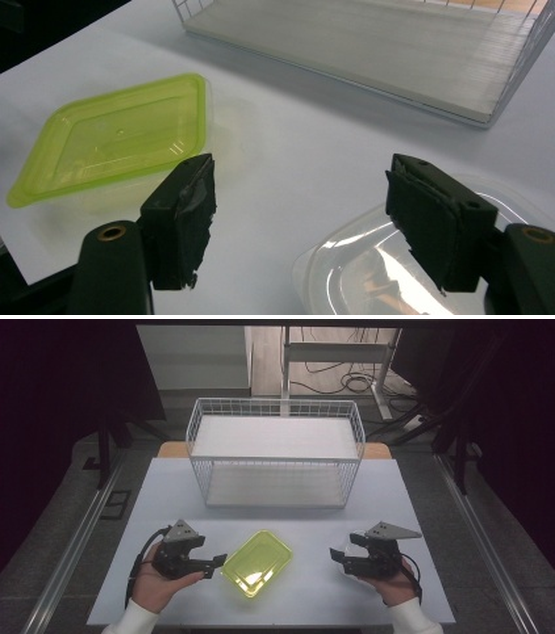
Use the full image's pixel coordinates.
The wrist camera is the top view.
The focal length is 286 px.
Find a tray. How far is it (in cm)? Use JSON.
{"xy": [112, 143], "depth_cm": 28.4}
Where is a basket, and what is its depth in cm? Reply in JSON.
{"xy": [510, 84], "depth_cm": 20.4}
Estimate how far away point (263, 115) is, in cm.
28.7
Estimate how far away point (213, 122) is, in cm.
29.2
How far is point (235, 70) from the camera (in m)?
0.340
